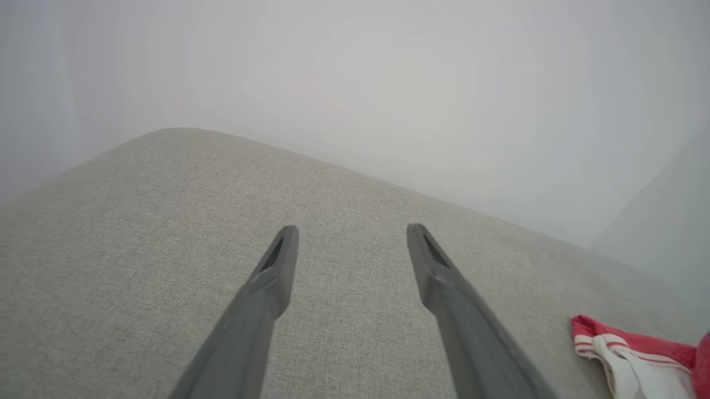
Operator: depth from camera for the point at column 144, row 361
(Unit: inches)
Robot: ~6.2in.
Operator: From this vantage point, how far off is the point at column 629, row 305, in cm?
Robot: ~35.3cm.
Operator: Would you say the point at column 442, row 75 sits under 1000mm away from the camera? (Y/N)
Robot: Y.
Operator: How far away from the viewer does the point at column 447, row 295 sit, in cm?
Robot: ~7.2cm.
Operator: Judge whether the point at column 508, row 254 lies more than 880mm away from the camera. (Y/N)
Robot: N.
